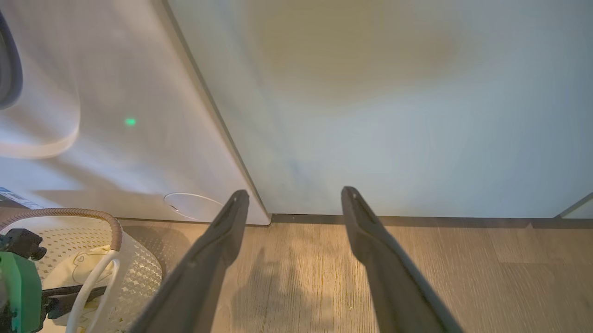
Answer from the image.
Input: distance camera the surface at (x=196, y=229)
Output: It's about 18.0in away.
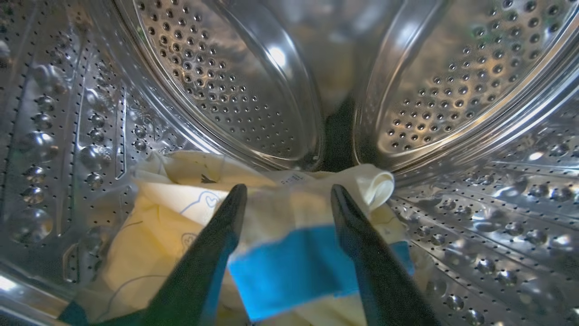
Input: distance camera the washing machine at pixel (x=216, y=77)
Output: It's about 11.8in away.
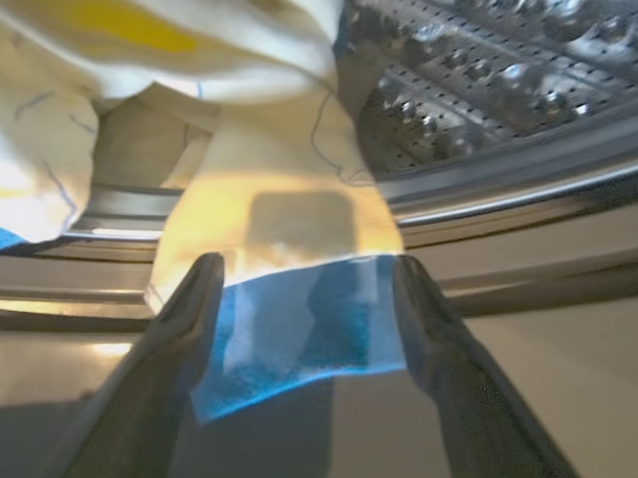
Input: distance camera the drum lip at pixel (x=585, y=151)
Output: It's about 4.9in away.
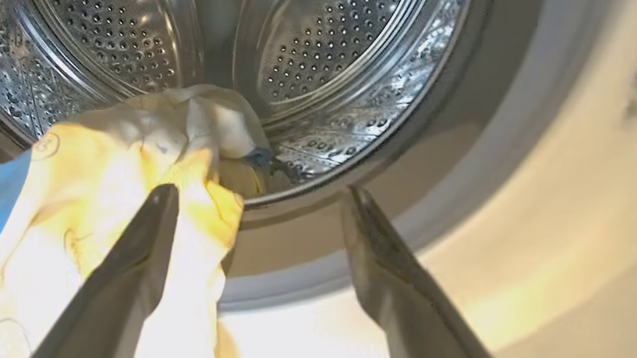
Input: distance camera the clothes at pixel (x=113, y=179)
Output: It's about 10.0in away.
